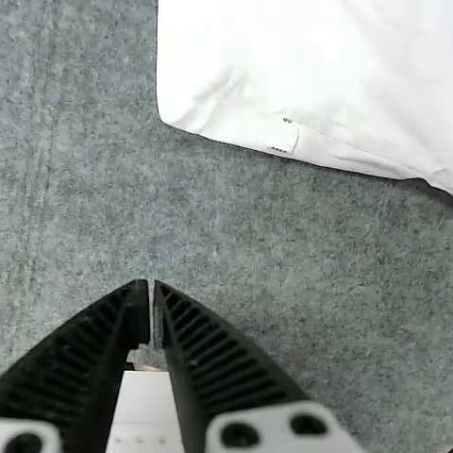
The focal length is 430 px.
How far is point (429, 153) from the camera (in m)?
0.218
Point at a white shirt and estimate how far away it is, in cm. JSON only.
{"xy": [327, 66], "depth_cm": 20.7}
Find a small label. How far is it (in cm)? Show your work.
Location: (281, 143)
Opposite edges: (282, 118), (282, 154)
Apparent size = 154 - 118 = 36 px
True size ≈ 1.8 cm
Depth = focal length × true size / apparent size = 430 × 1.8 / 36 = 21.5 cm
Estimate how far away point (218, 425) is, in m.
0.074
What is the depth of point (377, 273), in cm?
23.5
